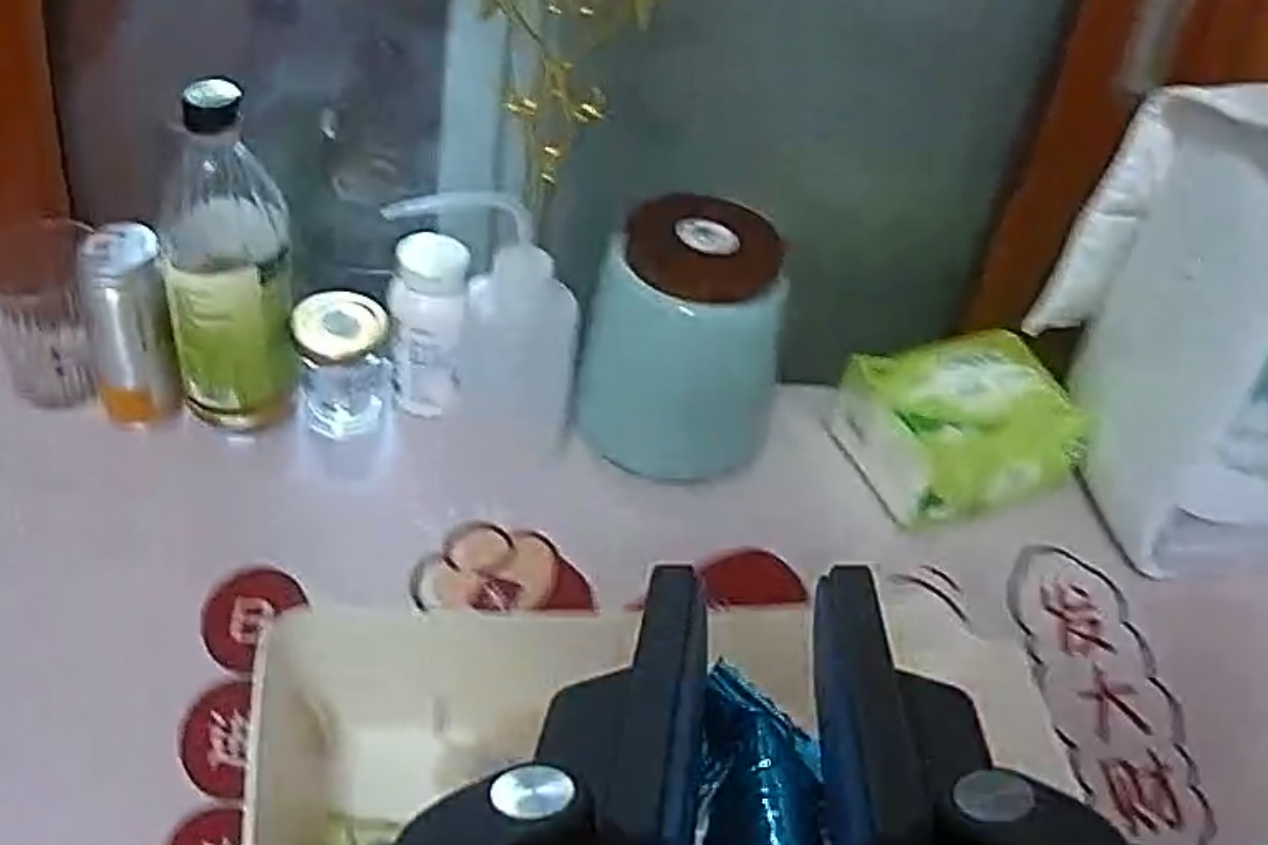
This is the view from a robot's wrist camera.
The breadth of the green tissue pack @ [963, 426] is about 5.7 in.
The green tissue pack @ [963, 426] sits 22.5 in from the camera.
